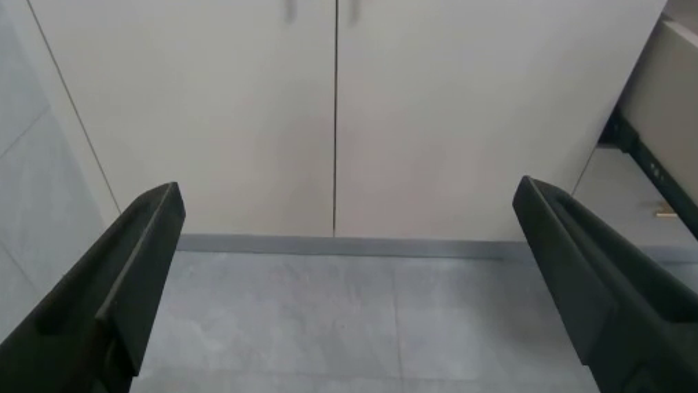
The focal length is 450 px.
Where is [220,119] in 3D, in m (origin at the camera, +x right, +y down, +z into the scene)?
(-0.206, -0.123, 0.698)

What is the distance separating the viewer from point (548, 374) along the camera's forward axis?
32.40 inches

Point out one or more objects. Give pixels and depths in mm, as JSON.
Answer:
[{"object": "grey floor tiles", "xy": [291, 334], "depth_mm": 856}]

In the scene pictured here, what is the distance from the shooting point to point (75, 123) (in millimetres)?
689

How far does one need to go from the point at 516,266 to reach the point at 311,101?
0.60 m

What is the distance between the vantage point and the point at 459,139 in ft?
2.43

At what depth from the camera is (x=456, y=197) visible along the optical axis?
0.83m

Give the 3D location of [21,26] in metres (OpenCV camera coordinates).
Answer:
(-0.453, -0.235, 0.582)

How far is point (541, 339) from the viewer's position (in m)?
0.87

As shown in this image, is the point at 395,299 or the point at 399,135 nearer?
the point at 399,135

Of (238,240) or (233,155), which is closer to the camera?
(233,155)

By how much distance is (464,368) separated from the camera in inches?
32.39

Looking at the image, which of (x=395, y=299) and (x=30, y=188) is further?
(x=395, y=299)

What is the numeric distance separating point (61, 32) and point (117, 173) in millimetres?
254

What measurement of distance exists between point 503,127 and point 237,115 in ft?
1.38

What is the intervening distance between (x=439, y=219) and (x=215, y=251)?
499mm

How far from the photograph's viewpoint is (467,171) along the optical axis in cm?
78.6

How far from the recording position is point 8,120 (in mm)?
568
